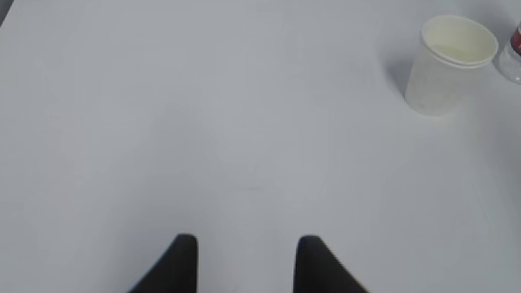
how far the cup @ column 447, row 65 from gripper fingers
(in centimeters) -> 35.4
